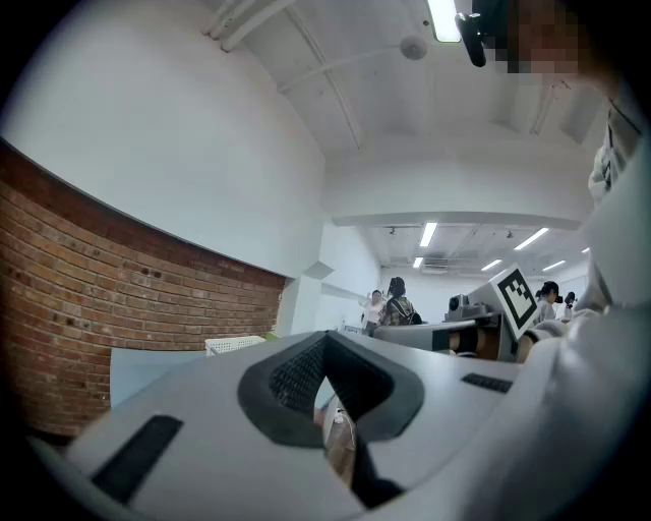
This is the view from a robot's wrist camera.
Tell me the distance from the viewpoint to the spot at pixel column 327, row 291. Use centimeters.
248.6 centimeters.
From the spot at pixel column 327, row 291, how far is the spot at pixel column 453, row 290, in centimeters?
That's roughly 526.0 centimeters.
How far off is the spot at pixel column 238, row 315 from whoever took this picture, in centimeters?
The camera is 106.5 centimeters from the spot at pixel column 238, row 315.
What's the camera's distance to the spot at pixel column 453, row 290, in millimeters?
4668 millimeters, roughly.
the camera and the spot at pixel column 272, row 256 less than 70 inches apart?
yes
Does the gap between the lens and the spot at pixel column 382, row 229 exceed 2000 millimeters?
yes
